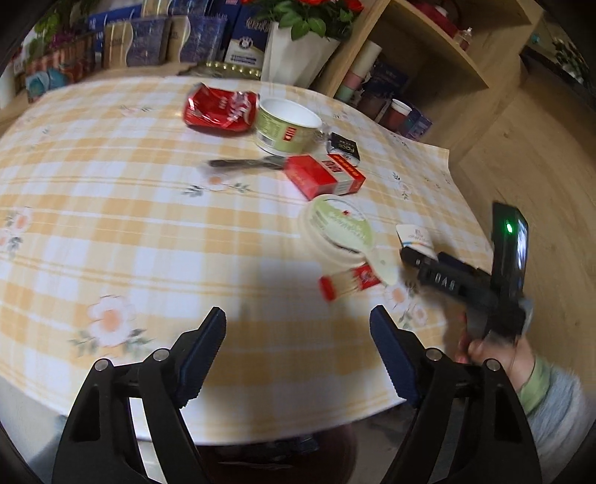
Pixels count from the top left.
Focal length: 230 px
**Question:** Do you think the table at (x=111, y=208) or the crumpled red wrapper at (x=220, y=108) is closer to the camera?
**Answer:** The table.

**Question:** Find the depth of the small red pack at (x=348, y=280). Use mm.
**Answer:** 206 mm.

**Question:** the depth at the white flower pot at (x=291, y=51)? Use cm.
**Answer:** 36.9 cm.

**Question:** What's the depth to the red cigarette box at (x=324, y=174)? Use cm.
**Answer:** 24.5 cm.

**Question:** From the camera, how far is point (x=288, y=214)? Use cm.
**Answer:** 23.1 cm.

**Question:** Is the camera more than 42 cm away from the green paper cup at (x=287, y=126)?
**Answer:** No.

